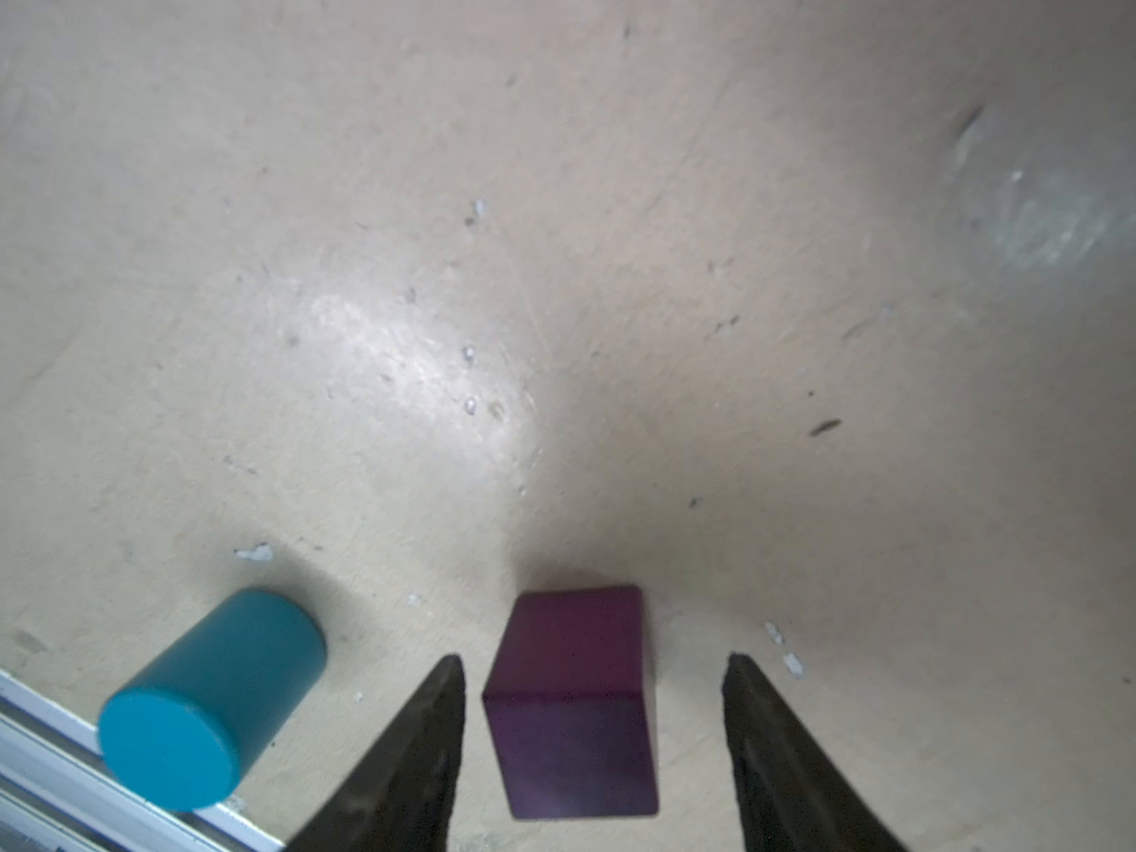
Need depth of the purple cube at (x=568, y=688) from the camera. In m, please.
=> Around 0.087 m.
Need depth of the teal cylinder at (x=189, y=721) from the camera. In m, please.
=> Around 0.095 m.
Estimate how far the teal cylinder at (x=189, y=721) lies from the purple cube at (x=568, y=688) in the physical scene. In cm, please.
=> 7.6 cm
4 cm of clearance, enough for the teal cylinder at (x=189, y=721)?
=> Yes
